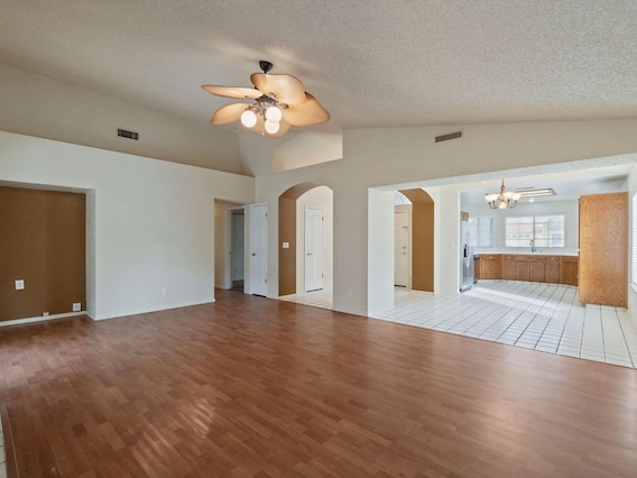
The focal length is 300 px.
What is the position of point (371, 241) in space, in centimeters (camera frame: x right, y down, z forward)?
(92, 5, 530)

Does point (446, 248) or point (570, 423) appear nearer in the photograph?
point (570, 423)

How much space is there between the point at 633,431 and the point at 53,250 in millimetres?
7195

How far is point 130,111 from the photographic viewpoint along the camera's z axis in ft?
18.1

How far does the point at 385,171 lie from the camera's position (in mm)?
5005

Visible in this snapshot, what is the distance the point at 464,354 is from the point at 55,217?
21.1ft

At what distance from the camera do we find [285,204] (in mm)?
6940

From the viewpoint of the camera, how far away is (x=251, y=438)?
1.99 m

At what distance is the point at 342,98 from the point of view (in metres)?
3.85

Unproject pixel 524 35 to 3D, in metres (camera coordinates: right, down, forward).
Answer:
(1.29, -1.28, 1.93)

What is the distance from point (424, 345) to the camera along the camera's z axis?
151 inches

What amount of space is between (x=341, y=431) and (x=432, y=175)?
357 cm

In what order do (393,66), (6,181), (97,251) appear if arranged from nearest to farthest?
(393,66) → (6,181) → (97,251)

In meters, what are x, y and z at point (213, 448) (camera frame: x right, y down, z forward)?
(-0.66, 1.31, 1.89)

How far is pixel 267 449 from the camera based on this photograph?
1.88 meters

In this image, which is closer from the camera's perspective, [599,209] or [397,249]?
[599,209]

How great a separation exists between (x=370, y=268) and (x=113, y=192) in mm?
4512

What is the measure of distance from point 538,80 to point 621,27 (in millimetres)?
798

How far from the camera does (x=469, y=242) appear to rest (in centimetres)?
824

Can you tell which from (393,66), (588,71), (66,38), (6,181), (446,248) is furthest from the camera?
(446,248)

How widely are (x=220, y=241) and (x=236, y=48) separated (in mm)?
5771

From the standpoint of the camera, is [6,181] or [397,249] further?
[397,249]

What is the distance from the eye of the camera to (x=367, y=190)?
5247 millimetres
